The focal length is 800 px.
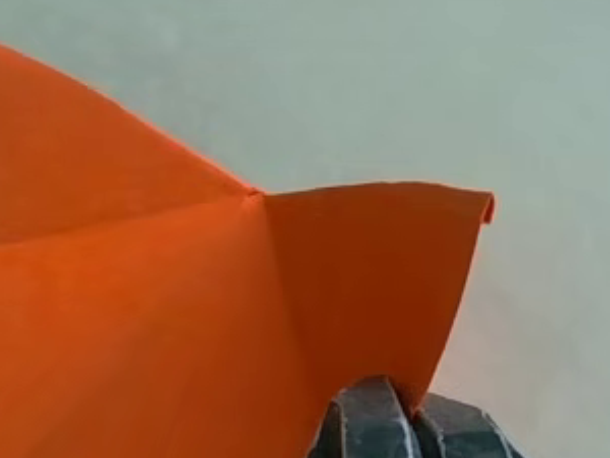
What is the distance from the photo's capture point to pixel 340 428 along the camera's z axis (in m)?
0.08

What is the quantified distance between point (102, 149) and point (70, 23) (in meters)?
0.07

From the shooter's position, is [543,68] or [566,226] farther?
[543,68]

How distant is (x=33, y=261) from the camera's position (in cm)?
14.9

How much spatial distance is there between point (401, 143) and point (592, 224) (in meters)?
0.04

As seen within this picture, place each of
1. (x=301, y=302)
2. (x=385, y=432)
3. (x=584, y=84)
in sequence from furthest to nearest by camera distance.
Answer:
(x=584, y=84) > (x=301, y=302) > (x=385, y=432)

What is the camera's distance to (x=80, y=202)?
150 millimetres

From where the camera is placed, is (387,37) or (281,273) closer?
(281,273)

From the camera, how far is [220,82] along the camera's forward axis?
0.591 ft

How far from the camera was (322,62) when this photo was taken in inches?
7.08

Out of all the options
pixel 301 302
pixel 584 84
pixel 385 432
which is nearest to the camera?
pixel 385 432

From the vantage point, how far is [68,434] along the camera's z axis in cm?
12.5

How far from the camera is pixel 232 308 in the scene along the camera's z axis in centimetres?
13.1

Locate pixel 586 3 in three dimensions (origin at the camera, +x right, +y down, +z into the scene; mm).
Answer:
(59, -47, 169)

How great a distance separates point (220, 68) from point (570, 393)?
111 mm

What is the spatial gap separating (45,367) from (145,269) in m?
0.02

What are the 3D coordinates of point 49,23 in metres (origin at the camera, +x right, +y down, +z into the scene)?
(-0.063, -0.050, 0.206)

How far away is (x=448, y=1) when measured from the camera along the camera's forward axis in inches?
7.15

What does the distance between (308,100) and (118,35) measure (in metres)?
0.06

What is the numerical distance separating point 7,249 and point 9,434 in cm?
3.9

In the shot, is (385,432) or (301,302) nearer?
(385,432)

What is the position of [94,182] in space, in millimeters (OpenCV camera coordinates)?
(-39, -8, 150)

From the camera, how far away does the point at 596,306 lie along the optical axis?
0.12 metres
